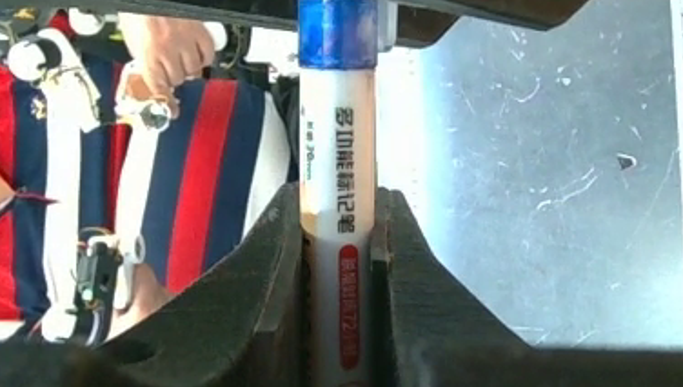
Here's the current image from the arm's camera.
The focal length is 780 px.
**Question:** Say the depth of point 262,315. [cm] A rough figure will do. Leave out the unit.
**Answer:** 9

**Question:** How far is point 504,106 from where the picture was taken in cm? A rough figure will do. Leave out the unit.
**Answer:** 55

**Question:** Given 24 cm, is point 593,129 nearer the camera than that?
**Answer:** No

**Question:** Tell me the distance from the viewpoint to point 623,124. [cm] A rough figure will do. Leave out the unit.
**Answer:** 42

